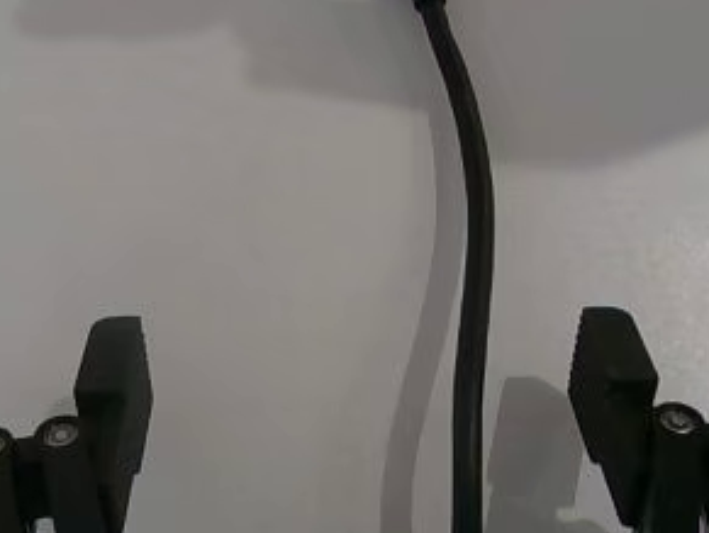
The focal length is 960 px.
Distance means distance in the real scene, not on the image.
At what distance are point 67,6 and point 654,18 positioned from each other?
129mm

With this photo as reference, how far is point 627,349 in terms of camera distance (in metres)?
0.162

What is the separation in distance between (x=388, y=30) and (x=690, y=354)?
9.2 centimetres

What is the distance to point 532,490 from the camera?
0.591 feet

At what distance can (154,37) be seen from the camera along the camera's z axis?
21.3cm

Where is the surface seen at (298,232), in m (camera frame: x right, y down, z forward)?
(-0.012, -0.007, 0.198)

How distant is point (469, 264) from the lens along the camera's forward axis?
18.8 centimetres

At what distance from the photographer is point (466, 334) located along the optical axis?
0.183 m

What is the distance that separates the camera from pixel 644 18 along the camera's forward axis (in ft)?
0.679

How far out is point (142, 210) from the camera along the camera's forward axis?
0.657ft

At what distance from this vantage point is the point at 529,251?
0.194 metres

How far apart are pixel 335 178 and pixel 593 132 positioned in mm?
54

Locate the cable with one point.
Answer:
(473, 232)

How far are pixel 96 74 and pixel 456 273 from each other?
0.297 ft

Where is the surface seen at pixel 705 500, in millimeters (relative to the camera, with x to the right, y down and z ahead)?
(53, 35, 144)
